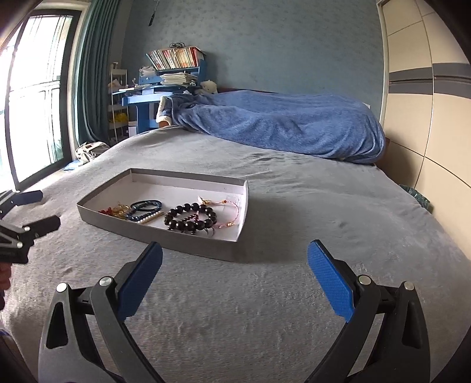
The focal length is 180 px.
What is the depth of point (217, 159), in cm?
60.1
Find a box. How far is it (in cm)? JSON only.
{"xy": [174, 188], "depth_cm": 39.5}
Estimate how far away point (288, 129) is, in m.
0.903
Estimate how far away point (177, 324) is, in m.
0.138
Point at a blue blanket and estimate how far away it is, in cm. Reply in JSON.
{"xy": [319, 125], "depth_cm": 85.9}
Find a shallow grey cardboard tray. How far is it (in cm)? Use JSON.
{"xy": [198, 245], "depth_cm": 21.8}
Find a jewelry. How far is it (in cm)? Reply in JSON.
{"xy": [190, 224], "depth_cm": 25.6}
